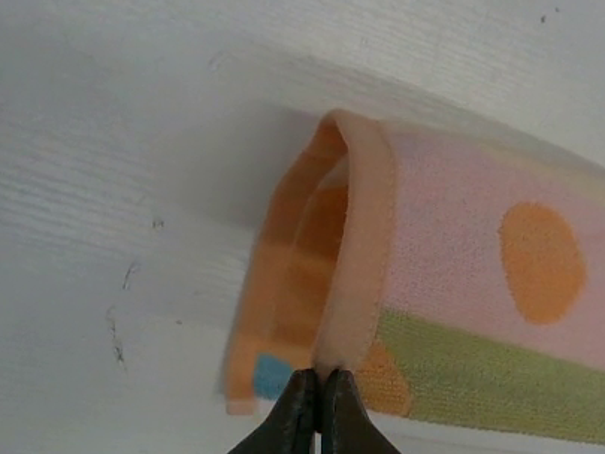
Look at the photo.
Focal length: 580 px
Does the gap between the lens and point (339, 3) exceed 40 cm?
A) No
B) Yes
A) No
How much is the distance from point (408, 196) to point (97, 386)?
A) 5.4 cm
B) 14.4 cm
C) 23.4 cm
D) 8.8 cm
B) 14.4 cm
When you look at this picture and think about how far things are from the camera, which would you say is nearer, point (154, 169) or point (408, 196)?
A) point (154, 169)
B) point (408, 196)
B) point (408, 196)
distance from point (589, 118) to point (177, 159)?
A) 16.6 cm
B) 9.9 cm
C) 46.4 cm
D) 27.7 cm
A) 16.6 cm
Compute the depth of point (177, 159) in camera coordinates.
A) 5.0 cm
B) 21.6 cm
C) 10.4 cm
B) 21.6 cm
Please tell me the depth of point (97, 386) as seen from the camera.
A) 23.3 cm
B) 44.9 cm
A) 23.3 cm
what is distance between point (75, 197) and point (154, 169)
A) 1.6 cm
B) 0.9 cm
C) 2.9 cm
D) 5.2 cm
C) 2.9 cm
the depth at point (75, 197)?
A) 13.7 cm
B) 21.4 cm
B) 21.4 cm
